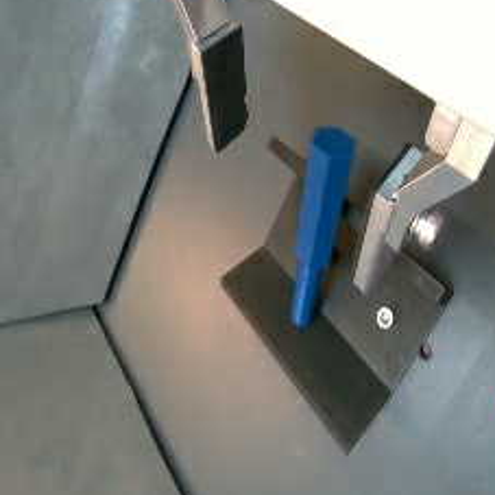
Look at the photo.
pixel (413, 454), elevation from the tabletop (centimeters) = 0.0
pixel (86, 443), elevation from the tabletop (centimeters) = 4.3
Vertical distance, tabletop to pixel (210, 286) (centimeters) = 0.0
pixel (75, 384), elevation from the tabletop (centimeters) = 3.6
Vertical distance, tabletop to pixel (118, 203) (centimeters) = 2.0
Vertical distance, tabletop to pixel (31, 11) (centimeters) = 9.9
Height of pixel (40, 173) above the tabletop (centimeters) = 7.1
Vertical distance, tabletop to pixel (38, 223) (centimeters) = 6.3
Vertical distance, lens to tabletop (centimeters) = 22.3
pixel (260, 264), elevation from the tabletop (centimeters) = 1.6
